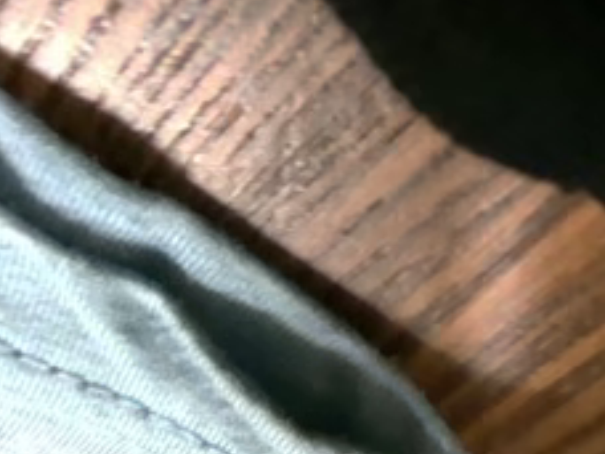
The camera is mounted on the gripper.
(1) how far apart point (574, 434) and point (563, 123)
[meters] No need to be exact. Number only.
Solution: 0.03
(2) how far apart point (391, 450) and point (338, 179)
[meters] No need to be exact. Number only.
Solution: 0.03
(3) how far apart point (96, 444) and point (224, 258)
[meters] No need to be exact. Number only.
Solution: 0.03
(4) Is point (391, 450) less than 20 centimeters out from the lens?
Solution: yes
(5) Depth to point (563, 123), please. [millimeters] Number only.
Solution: 55
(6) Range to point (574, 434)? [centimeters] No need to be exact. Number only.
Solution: 7
